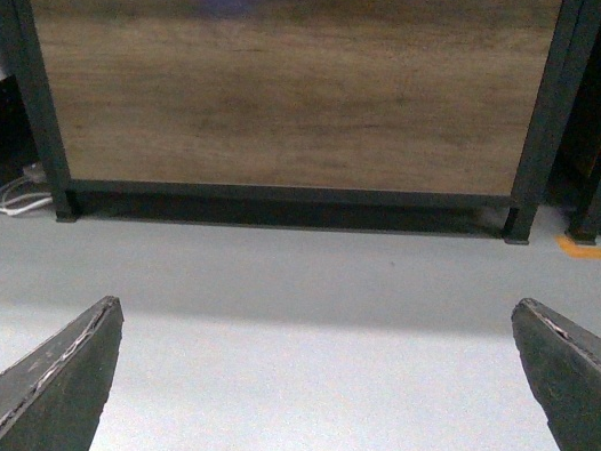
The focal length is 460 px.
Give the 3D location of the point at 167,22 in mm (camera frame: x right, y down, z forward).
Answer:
(-243, -372, 806)

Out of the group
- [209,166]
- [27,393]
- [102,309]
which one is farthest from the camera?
[209,166]

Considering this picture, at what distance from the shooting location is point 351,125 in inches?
35.49

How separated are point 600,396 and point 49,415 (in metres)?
0.091

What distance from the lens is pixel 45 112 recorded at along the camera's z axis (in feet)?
3.005

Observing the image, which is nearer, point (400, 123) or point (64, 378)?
point (64, 378)

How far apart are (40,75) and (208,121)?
0.348 meters

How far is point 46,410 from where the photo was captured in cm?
7.1

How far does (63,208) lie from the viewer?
105.7 centimetres

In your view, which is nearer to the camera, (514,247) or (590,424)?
(590,424)

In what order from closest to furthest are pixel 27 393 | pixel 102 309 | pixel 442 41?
pixel 27 393, pixel 102 309, pixel 442 41

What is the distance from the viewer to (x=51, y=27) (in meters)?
0.820

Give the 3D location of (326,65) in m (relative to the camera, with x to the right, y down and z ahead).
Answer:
(0.047, -0.298, 0.840)

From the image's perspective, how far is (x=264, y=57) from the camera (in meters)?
0.836

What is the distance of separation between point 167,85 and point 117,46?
11.5 cm

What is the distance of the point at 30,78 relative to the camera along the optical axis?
2.876 ft

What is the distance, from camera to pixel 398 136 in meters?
0.912

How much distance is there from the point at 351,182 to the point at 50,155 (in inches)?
26.17

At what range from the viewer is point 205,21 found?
2.635ft

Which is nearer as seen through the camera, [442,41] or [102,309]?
[102,309]

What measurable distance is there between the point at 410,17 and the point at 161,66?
18.39 inches

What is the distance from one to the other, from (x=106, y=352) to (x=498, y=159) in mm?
960

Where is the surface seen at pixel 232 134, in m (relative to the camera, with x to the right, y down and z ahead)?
(-0.140, -0.188, 0.924)
